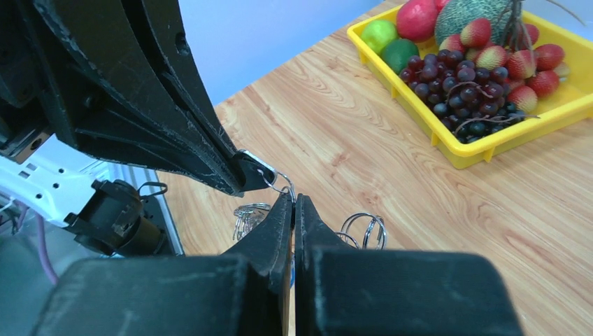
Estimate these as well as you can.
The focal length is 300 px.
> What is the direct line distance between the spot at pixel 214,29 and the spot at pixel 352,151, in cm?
around 39.8 cm
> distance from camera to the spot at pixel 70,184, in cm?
around 34.9 cm
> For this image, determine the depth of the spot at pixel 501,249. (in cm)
around 34.3 cm
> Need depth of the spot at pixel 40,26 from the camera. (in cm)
around 7.8 cm
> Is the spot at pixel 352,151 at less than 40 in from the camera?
yes
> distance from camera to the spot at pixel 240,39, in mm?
around 668 mm
